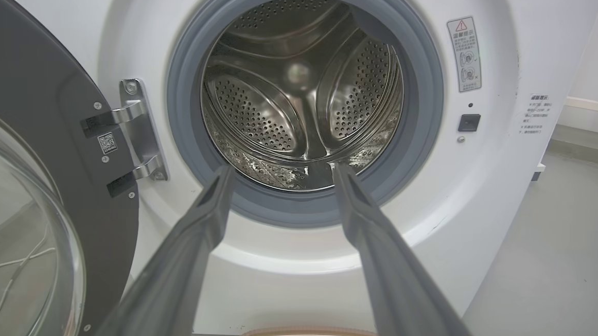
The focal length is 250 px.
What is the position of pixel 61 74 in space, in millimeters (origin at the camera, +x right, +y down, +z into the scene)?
(-217, -85, 212)

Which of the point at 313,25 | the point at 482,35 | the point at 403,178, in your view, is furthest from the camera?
the point at 313,25

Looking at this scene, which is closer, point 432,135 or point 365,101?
point 432,135

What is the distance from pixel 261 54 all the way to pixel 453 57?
1.519 feet

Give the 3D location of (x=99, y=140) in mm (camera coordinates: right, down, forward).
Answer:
(-211, -29, 255)

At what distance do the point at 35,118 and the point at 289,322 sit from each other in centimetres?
50.0

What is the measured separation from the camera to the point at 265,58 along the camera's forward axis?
0.627 metres

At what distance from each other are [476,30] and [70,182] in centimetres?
44.4

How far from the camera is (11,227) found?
0.207 meters

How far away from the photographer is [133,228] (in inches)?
12.30

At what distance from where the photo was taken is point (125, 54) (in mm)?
276

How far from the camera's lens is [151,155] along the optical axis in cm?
33.5

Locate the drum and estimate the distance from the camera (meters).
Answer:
(301, 96), 0.683 meters

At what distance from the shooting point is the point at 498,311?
595 mm

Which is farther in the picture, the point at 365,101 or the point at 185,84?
the point at 365,101

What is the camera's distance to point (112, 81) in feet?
0.930

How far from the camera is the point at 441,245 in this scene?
394 millimetres

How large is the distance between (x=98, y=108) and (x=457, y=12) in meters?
0.386
